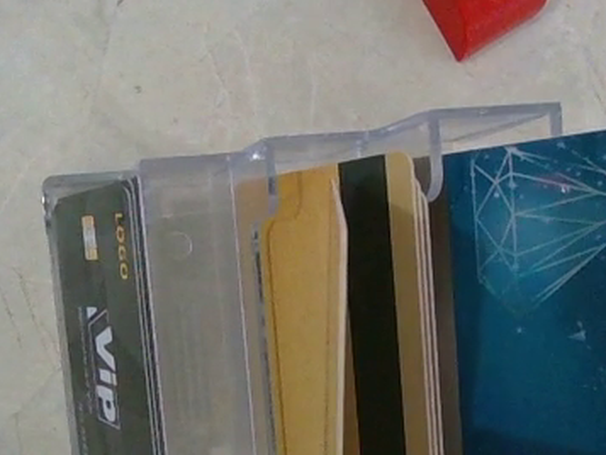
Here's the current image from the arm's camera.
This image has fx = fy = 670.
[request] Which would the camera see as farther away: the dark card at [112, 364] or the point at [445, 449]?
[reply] dark card at [112, 364]
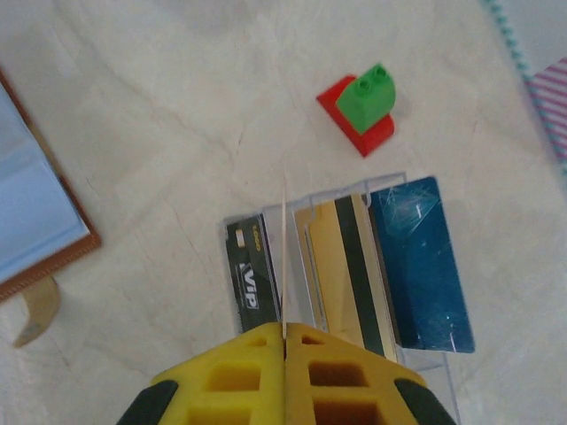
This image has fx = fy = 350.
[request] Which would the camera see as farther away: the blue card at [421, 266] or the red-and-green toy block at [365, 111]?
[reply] red-and-green toy block
